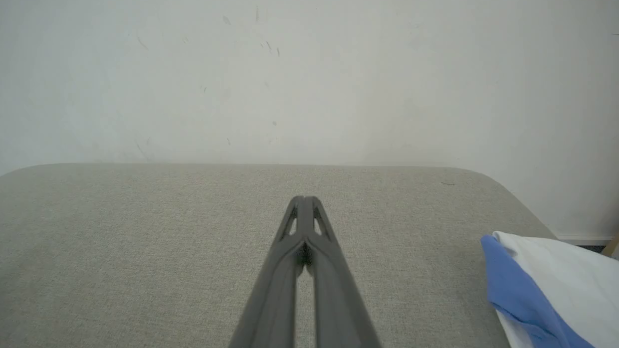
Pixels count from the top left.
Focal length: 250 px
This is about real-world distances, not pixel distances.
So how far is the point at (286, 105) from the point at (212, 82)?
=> 17.0cm
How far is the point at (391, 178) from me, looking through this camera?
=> 41.9cm
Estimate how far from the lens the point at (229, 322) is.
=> 21.3cm
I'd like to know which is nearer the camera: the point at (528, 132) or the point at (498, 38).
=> the point at (498, 38)
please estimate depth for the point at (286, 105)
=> 55.1cm
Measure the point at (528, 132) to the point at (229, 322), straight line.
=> 67.2cm
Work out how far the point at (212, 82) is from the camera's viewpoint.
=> 53.7cm
